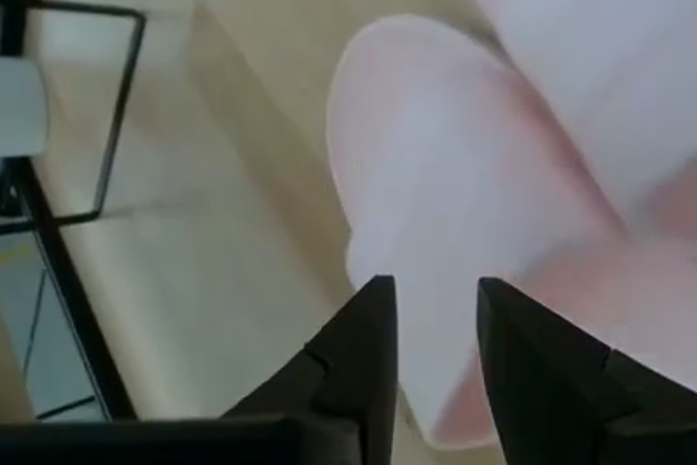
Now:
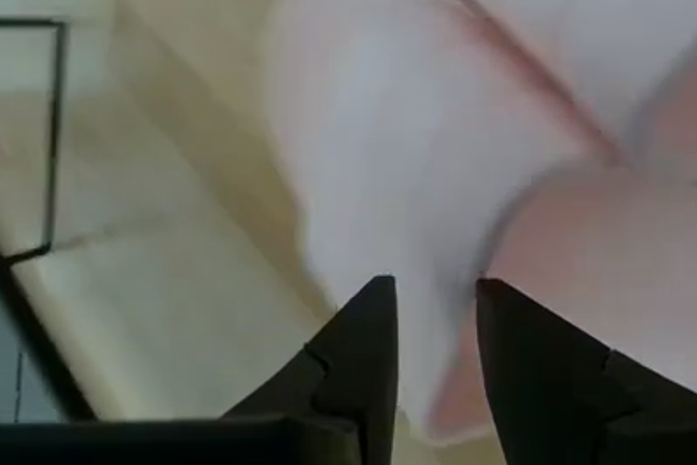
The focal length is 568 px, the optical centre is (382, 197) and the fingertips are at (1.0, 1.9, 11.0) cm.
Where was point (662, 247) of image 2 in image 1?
[654, 307]
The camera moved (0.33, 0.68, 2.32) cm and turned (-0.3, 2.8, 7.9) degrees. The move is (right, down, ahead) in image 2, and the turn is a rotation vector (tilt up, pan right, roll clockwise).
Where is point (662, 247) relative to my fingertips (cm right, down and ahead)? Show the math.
Same point in image 1: (654, 307)
Lens distortion: small
Without the rotation = (654, 307) rotated by (0.3, -2.8, -7.9) degrees = (632, 266)
Disparity in x = 632 - 662 = -30 px
Pixels from centre = 632 - 382 = 250 px
Depth = (focal length · move right - pixels from centre · move ahead) / disparity = (568 · 0.33 - 250 · 2.32) / (-30) = (187.44 - 580) / (-30) = -392.56 / (-30) = 13.1 cm
Right of the camera = (x - centre x) · depth / focal length = (662 - 382) · 13.1 / 568 = 6.5 cm
Down from the camera = (y - centre y) · depth / focal length = (247 - 197) · 13.1 / 568 = 1.2 cm
Offset = (right, down, depth) - fingertips = (6.5, 1.2, 13.1) - (1.0, 1.9, 11.0) = (5.5, -0.7, 2.1) cm
Between the fingers? no
